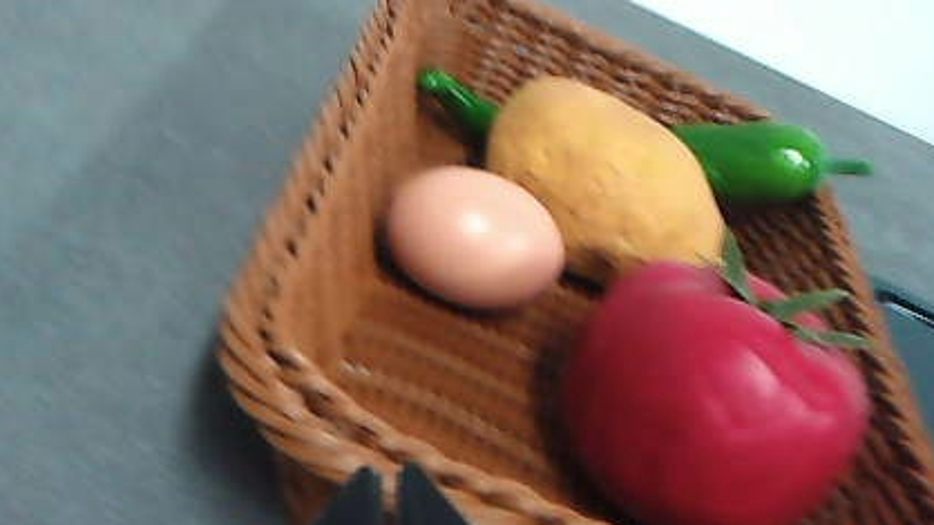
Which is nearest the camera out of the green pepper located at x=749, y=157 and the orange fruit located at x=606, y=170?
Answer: The orange fruit is nearer the lens.
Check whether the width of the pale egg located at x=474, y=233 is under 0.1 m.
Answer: Yes.
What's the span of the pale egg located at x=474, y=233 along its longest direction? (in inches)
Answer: 2.4 in.
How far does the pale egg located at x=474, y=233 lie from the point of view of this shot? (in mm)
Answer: Around 310 mm.
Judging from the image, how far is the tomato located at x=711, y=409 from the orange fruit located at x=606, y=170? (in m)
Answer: approx 0.116 m
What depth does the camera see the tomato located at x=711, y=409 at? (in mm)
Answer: Estimated at 246 mm.
